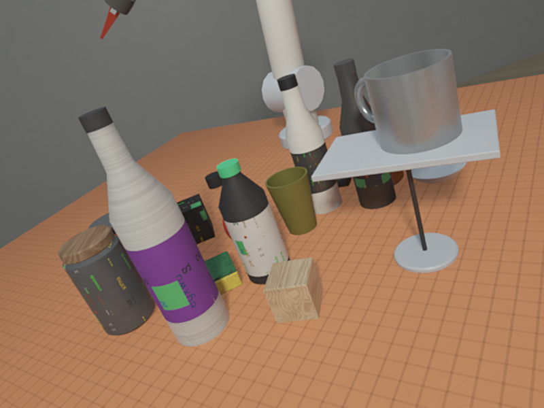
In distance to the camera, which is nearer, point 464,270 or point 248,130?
point 464,270

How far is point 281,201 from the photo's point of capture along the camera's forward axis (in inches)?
26.05

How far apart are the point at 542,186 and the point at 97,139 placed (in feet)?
1.896

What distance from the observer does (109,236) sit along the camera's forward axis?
576 millimetres

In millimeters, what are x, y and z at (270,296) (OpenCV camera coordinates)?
(-2, 109, 506)

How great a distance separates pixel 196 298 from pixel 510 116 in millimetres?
692

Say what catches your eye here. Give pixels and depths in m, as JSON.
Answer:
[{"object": "cup", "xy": [293, 199], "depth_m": 0.656}, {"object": "cube", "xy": [294, 290], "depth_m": 0.493}, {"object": "bottle", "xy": [250, 222], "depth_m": 0.562}, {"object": "mug", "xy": [413, 102], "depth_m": 0.422}]

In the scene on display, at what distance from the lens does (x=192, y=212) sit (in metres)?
0.757

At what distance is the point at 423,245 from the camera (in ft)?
1.771

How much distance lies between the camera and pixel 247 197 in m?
0.555

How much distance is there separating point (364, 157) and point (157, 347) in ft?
1.175

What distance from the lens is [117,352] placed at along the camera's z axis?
57.9 cm

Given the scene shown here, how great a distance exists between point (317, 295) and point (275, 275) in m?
0.057

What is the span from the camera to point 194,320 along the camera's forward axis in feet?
1.713

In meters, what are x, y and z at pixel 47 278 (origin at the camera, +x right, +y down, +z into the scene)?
(-0.455, 0.151, 0.868)

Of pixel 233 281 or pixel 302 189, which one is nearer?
pixel 233 281

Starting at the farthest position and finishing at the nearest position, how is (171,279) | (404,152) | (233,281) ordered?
1. (233,281)
2. (171,279)
3. (404,152)

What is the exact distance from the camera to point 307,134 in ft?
2.198
